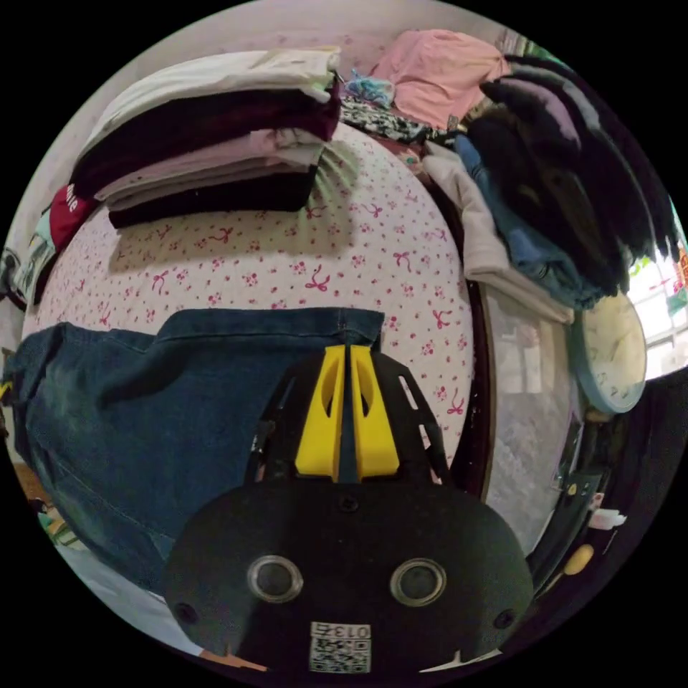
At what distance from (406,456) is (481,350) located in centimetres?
22.2

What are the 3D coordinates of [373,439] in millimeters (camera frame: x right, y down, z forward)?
(10, 32, 68)

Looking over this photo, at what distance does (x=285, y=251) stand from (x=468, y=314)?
23.9 cm

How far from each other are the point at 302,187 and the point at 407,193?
17.6 centimetres

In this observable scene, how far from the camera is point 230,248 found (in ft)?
0.628

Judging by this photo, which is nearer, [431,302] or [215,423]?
[215,423]

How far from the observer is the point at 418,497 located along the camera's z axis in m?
0.045

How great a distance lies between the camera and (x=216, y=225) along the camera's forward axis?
0.633ft

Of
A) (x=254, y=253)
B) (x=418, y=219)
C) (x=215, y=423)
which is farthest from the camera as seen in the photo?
(x=418, y=219)

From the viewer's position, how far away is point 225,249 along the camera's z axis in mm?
190

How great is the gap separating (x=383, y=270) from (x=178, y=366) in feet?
0.783

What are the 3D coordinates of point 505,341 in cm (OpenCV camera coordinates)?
(20.4, -1.1, 20.8)

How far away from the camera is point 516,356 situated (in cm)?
20.9

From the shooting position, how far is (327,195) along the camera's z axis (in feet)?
0.747

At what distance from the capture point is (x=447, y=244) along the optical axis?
25.0cm

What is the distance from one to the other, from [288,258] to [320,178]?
0.522ft

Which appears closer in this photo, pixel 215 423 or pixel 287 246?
pixel 215 423

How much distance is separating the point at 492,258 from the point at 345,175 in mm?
243

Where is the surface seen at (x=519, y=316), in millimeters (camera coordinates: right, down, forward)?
(250, -48, 222)

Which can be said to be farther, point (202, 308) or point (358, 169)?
point (358, 169)

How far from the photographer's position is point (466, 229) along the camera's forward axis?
201 mm

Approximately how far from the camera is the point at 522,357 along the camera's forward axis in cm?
21.1

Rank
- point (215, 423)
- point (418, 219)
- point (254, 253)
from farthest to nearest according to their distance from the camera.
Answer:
point (418, 219), point (254, 253), point (215, 423)
